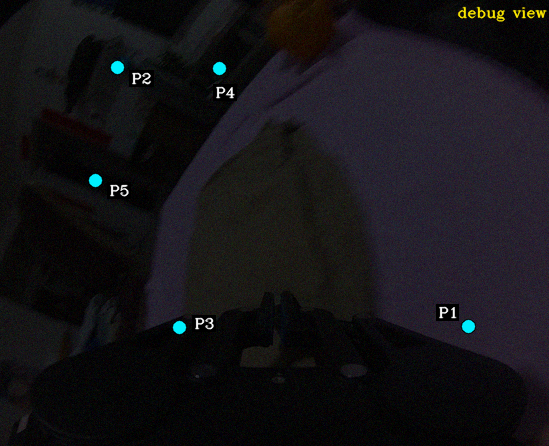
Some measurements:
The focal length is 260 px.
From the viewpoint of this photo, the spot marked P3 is 7.8 cm away.
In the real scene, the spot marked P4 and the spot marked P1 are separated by 250.1 cm, point to point.
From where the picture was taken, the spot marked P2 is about 159.5 cm away.
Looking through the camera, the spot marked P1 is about 8.9 cm away.
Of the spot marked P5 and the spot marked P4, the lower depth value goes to the spot marked P4.
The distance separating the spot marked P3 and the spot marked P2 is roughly 264.7 cm.
